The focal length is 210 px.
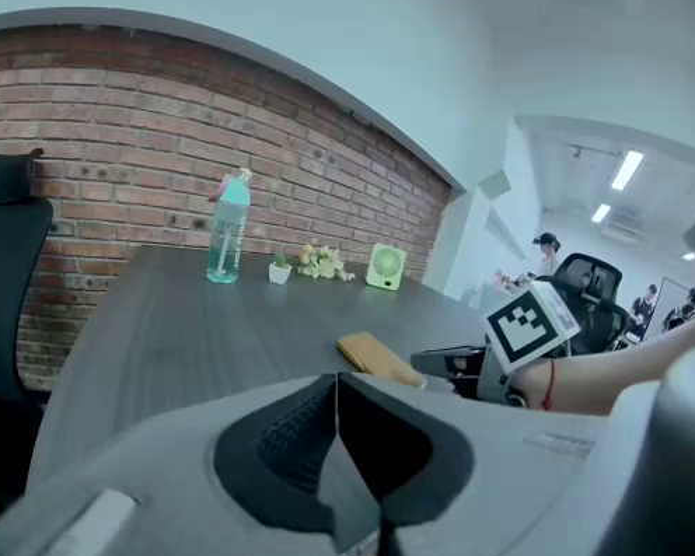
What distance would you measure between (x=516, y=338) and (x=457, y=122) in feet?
4.793

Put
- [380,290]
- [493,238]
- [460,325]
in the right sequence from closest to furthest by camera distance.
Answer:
[460,325], [380,290], [493,238]

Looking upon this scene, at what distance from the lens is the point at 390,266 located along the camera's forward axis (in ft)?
2.705

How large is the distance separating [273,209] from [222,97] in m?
0.444

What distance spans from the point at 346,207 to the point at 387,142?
42.5 centimetres

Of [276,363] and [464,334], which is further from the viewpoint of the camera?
[464,334]

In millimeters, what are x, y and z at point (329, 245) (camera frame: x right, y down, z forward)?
(-84, -154, 997)

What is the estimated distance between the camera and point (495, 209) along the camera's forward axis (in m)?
1.856

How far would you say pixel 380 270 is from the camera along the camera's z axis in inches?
32.22

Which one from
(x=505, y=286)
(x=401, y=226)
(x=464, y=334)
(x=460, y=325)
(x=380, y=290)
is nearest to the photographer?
(x=464, y=334)

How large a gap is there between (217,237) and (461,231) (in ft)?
5.028

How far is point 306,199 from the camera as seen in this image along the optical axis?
834 millimetres

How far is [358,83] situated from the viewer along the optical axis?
2.025 feet

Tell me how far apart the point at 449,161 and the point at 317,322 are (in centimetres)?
126.0

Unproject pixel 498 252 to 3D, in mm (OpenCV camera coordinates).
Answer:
(2178, -350, 2686)

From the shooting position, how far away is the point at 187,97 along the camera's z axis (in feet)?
1.418

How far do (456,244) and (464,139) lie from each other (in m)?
0.743

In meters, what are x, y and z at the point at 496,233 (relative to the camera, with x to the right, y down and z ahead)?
(1.906, -0.559, 2.353)

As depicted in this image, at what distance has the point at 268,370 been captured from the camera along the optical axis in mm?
267

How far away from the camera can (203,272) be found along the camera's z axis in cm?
49.0

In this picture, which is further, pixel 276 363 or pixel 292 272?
pixel 292 272

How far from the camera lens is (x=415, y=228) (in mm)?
1368

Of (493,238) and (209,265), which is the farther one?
(493,238)
